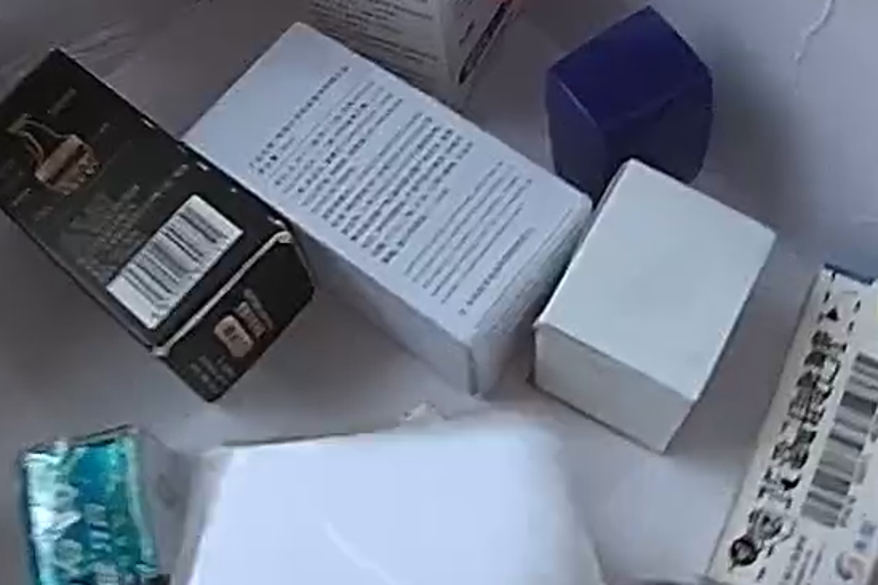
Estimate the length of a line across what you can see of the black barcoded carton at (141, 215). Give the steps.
Physical size ≈ 3.8 cm
Opposite edges: (79, 285), (198, 153)
Size in pixels = sqrt((198 - 79)^2 + (285 - 153)^2) = 178 px
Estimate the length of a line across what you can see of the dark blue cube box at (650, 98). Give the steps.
Physical size ≈ 3.5 cm
Opposite edges: (547, 117), (712, 87)
Size in pixels = sqrt((712 - 547)^2 + (117 - 87)^2) = 168 px
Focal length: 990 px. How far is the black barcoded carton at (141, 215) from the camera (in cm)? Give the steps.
Distance from the camera = focal length * physical size / size in pixels = 990 * 3.8 / 178 = 21.1 cm
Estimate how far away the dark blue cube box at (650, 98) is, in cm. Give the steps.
Distance from the camera = focal length * physical size / size in pixels = 990 * 3.5 / 168 = 20.6 cm
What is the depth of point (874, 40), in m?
0.164
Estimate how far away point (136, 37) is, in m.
0.259
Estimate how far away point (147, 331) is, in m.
0.194
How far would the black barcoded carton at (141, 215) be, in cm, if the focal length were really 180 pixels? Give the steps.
Distance from the camera = focal length * physical size / size in pixels = 180 * 3.8 / 178 = 3.8 cm
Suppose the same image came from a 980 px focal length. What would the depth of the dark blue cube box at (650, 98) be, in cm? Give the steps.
Distance from the camera = focal length * physical size / size in pixels = 980 * 3.5 / 168 = 20.4 cm
